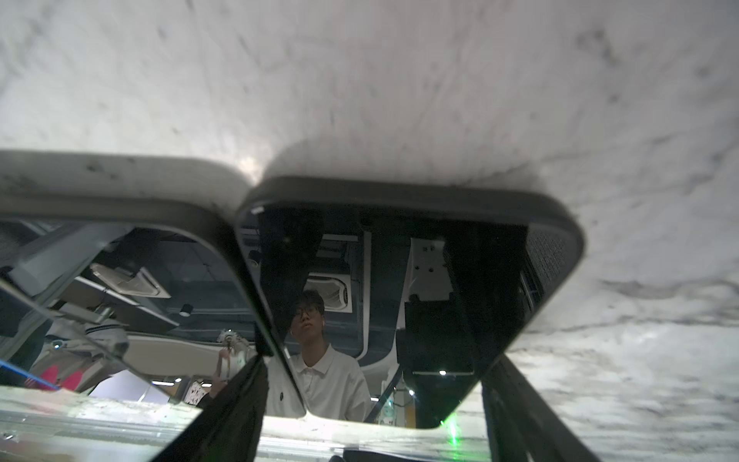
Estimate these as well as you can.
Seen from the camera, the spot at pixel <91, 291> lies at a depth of 79 mm.
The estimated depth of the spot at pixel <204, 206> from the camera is 64 mm.
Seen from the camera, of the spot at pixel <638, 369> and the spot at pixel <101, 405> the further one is the spot at pixel <101, 405>.
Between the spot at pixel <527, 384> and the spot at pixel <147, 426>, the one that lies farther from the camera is the spot at pixel <147, 426>.
